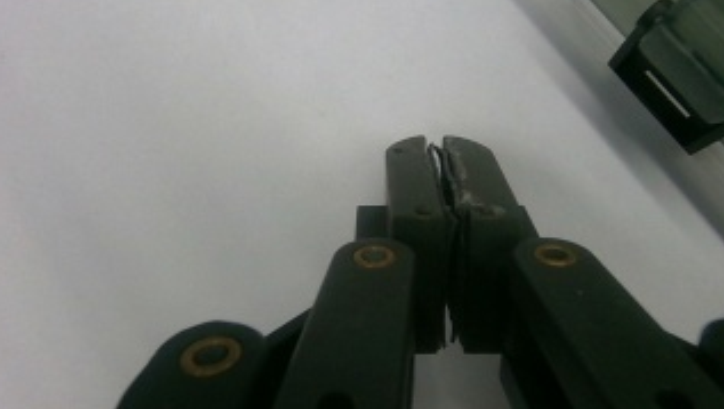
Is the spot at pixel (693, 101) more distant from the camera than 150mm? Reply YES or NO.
NO
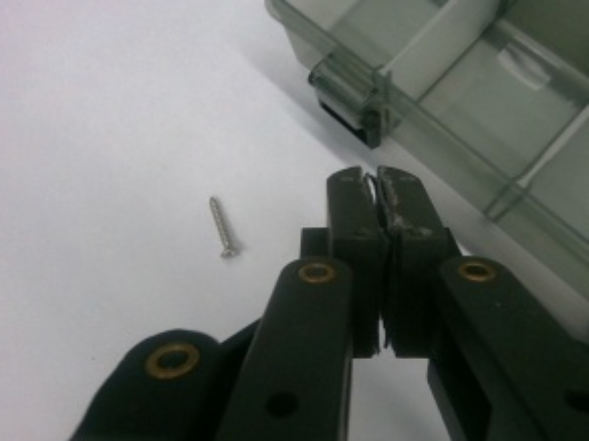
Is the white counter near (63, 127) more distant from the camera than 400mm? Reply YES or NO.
NO
